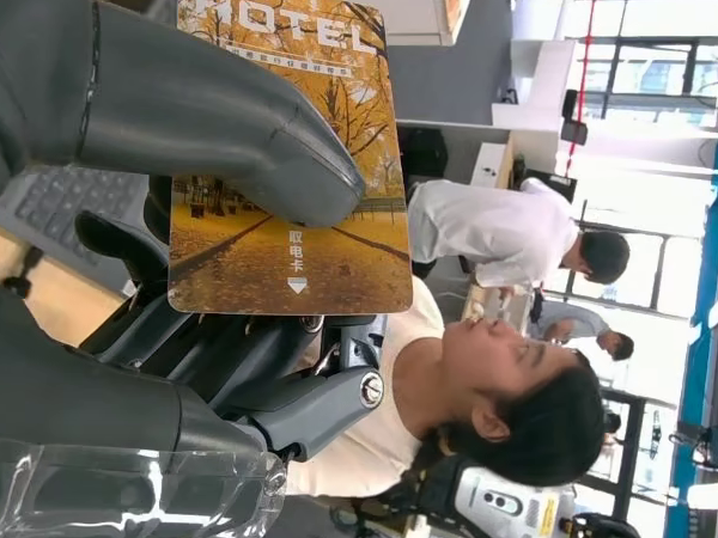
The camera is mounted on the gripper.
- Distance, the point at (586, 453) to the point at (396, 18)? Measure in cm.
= 57.0
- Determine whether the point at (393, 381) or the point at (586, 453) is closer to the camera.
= point at (586, 453)
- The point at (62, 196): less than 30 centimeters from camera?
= No.
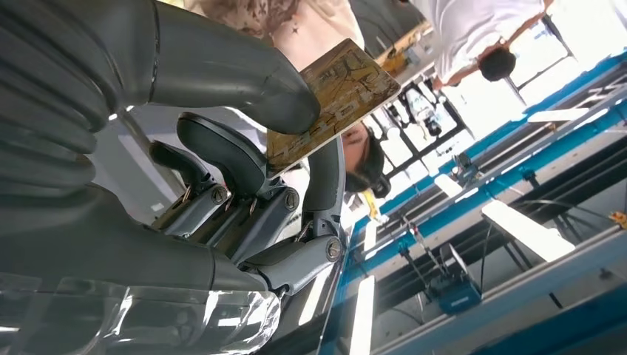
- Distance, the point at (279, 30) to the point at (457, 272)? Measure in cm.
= 177.2
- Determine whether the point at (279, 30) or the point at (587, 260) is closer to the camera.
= point at (279, 30)
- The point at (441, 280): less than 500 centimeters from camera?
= Yes.
